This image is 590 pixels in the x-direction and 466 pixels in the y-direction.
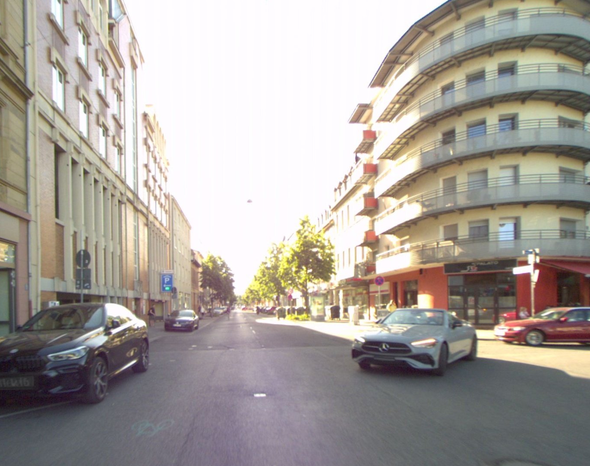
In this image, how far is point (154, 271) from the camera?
31.3m

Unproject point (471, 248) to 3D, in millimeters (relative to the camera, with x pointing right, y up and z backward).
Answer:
(9158, -1042, -22773)

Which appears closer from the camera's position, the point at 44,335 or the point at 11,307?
the point at 44,335

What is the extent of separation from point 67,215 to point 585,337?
19.9m

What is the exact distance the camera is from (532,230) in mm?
23449

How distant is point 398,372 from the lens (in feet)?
27.6

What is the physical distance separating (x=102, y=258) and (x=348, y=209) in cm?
3026

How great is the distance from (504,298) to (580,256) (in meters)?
4.43

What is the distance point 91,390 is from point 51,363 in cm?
84

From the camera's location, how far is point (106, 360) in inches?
245

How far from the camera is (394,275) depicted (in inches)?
1230

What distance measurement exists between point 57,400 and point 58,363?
540 mm

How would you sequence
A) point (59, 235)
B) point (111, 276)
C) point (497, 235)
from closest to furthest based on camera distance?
point (59, 235) → point (111, 276) → point (497, 235)

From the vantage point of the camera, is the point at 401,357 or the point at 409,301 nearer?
the point at 401,357

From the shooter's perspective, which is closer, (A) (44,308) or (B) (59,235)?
(A) (44,308)

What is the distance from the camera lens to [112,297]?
68.9ft

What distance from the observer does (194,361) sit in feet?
35.7

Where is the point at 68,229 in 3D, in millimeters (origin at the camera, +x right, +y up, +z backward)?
(-9387, 194, -15326)

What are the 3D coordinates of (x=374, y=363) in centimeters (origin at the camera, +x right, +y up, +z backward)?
(188, -321, -956)

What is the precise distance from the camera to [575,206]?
82.1ft

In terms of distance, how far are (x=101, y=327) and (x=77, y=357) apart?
8.22ft

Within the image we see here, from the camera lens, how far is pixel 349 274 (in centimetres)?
4354

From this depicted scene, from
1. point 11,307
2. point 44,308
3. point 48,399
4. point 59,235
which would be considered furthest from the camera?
point 59,235
